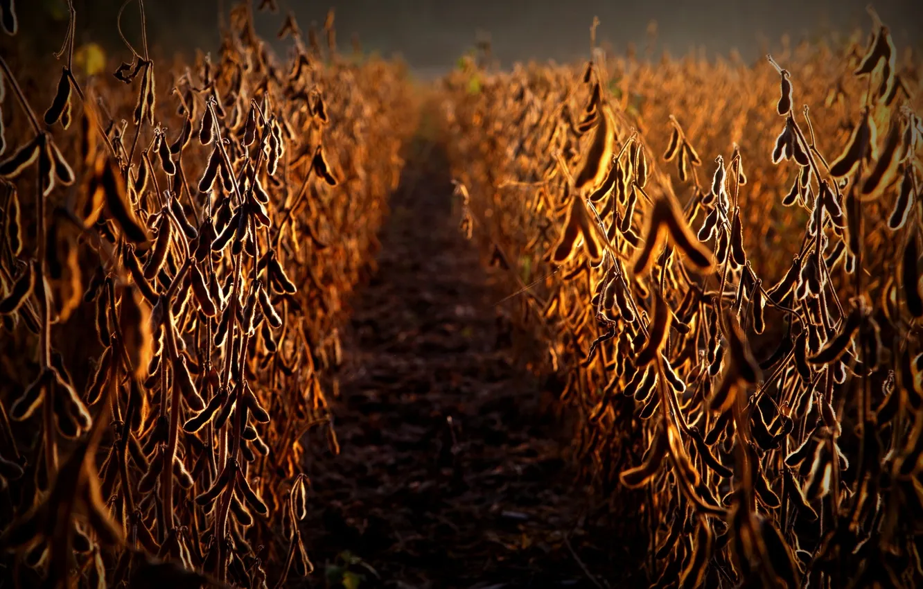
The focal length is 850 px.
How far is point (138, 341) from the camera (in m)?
0.443
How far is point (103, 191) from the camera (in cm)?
46.4
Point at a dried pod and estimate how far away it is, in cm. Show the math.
Pixel: (855, 147)
Edge pixels: (837, 177), (870, 113)
Size in pixels = sqrt((870 - 837)^2 + (177 - 113)^2) = 72 px
Actual size: about 4.3 cm
Distance = focal length * actual size / size in pixels = 850 * 4.3 / 72 = 50.8 cm
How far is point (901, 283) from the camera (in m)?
0.513
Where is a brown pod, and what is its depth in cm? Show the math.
Pixel: (597, 153)
Edge pixels: (581, 190), (608, 107)
Size in pixels = sqrt((608 - 581)^2 + (190 - 107)^2) = 87 px
Actual size: about 5.0 cm
Distance = focal length * actual size / size in pixels = 850 * 5.0 / 87 = 48.9 cm
